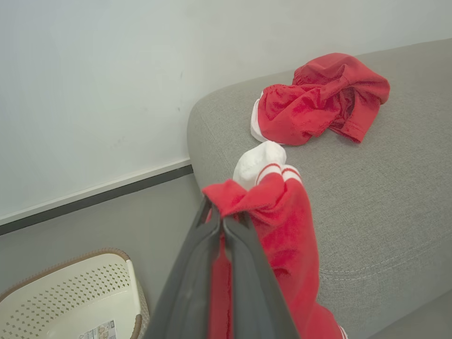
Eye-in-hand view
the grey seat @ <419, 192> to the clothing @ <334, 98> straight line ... 165 millimeters
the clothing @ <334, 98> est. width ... 187 millimeters
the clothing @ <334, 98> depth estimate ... 321 millimeters
